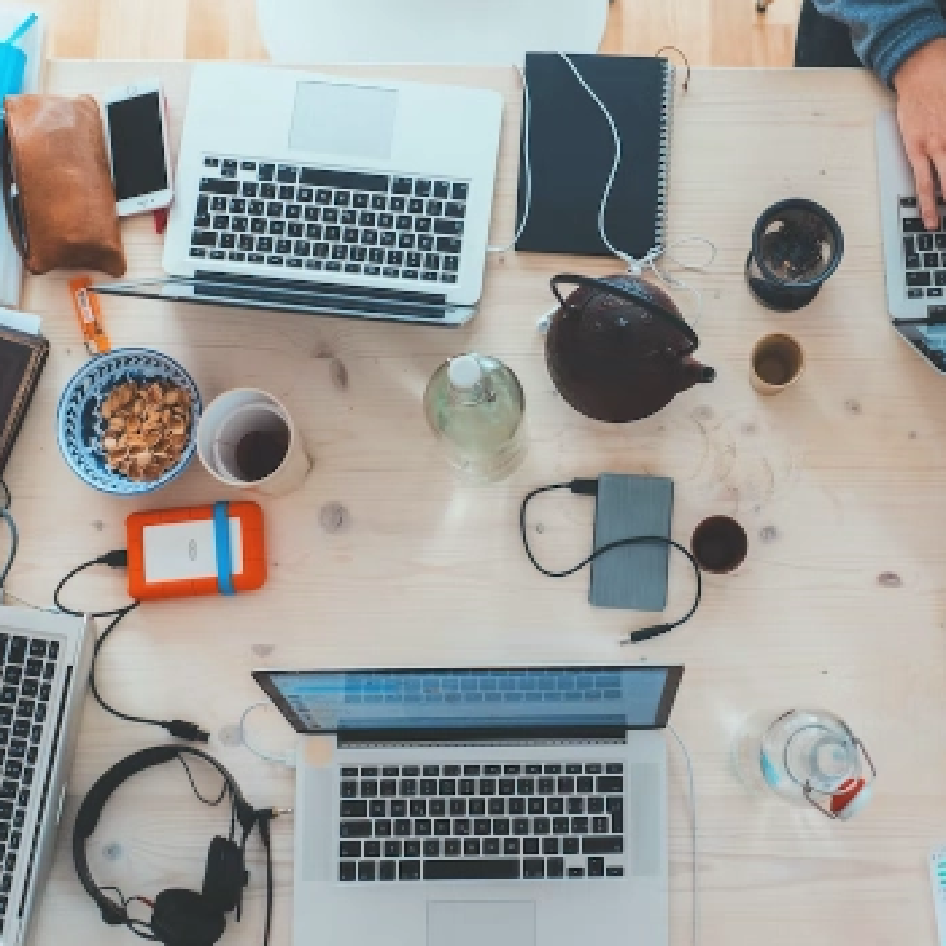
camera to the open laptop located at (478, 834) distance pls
Looks like 4.4 feet.
